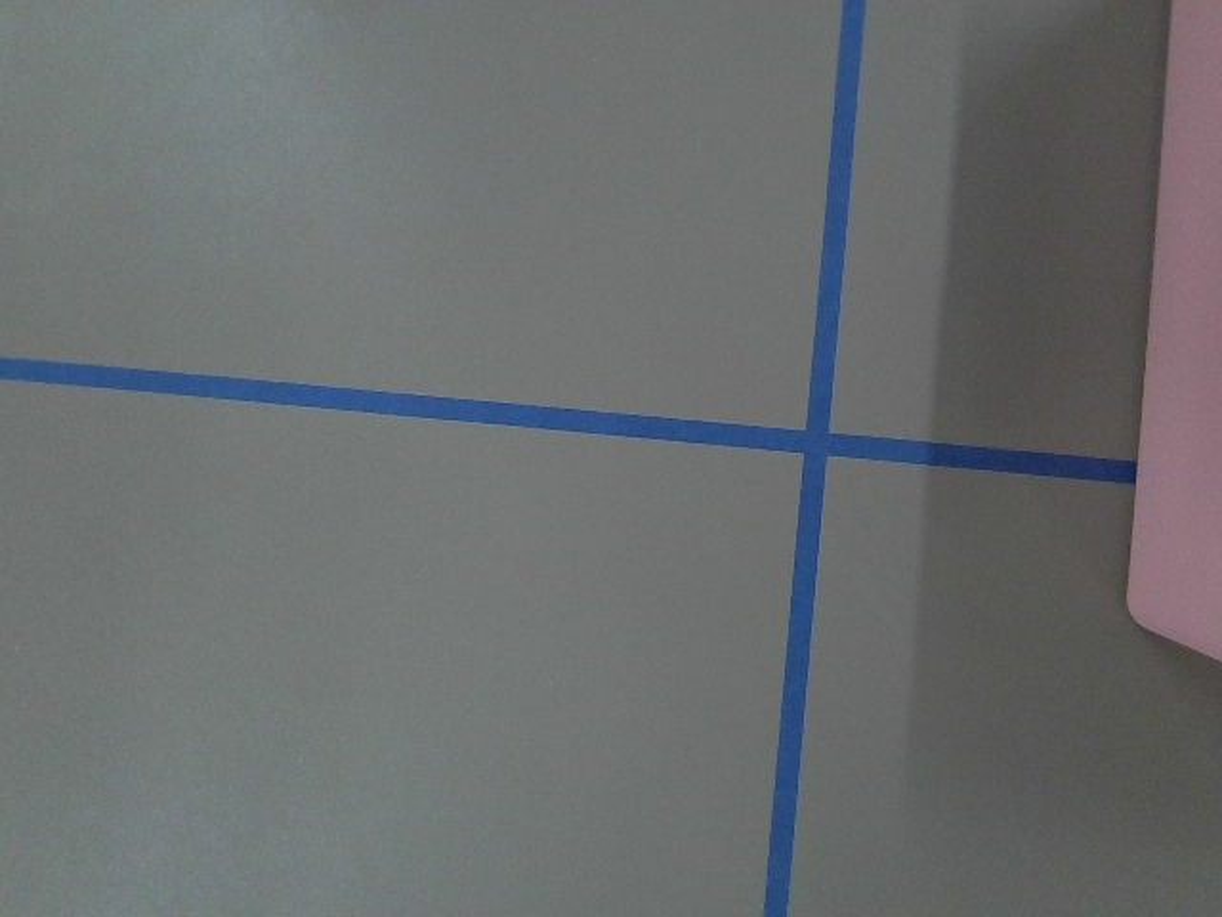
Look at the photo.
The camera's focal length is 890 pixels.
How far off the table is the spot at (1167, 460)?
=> ~3.0cm
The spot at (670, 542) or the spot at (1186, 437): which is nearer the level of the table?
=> the spot at (670, 542)
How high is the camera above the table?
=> ~38.6cm
